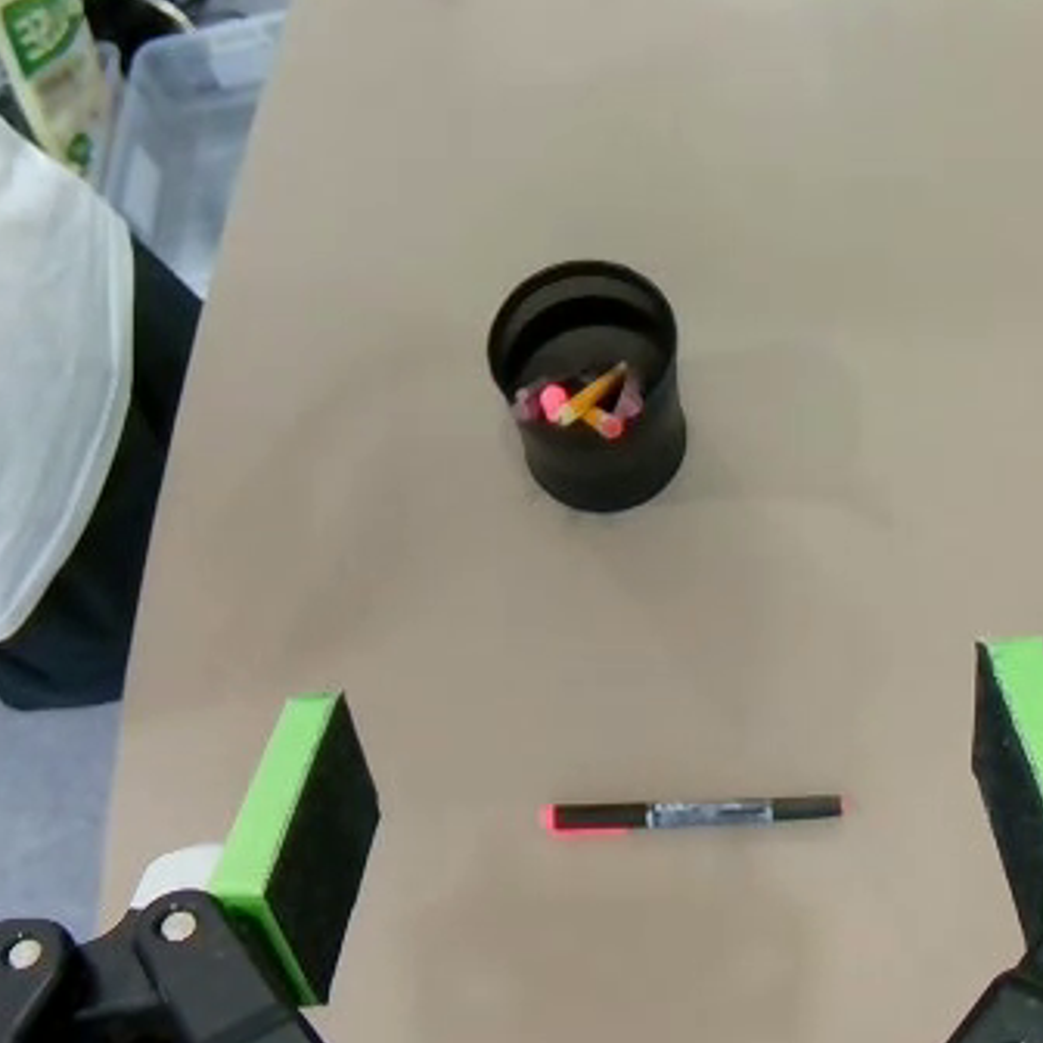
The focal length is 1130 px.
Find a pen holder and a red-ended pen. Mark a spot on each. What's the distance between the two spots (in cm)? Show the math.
Pen holder: at (578, 318), depth ≈ 51.7 cm
Red-ended pen: at (566, 821), depth ≈ 47.4 cm
Offset across the image ≈ 22.5 cm
Depth offset = 51.7 - 47.4 = 4.3 cm
Straight-line distance = √(offset across the image² + depth offset²) = √(22.5² + 4.3²) = 22.9 cm
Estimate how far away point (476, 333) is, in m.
0.60
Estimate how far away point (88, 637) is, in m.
0.77
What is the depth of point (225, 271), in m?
0.63
